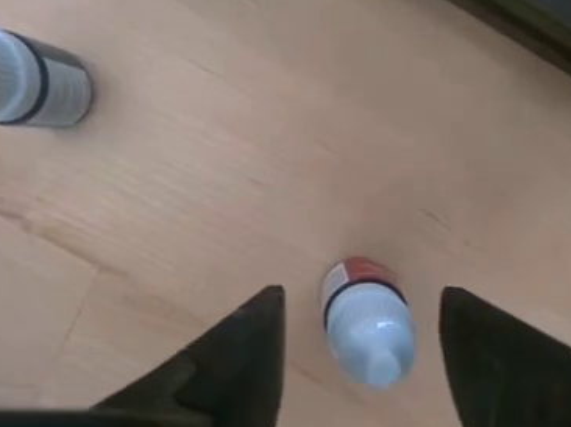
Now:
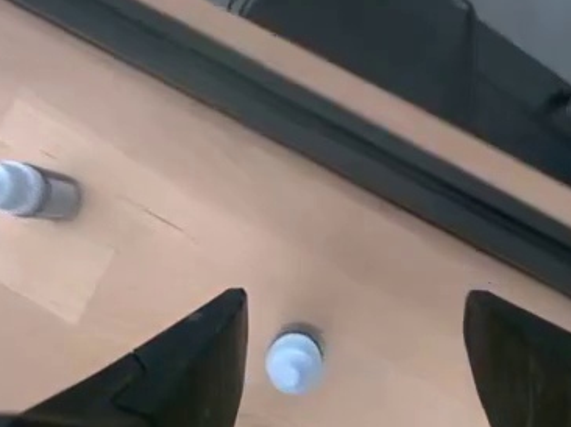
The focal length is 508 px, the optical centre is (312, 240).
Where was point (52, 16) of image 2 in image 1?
out of view
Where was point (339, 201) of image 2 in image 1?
out of view
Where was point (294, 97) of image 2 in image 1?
out of view
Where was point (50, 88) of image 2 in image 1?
out of view
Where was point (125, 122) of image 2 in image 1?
out of view
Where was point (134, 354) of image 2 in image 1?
on the gripper
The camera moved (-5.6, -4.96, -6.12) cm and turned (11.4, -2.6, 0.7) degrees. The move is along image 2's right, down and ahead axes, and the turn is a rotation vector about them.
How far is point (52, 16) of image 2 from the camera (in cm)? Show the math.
Same point in image 1: out of view, so can't triangulate
Depth ≈ 18.7 cm
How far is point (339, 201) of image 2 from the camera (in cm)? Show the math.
Same point in image 1: out of view, so can't triangulate
Depth ≈ 19.3 cm
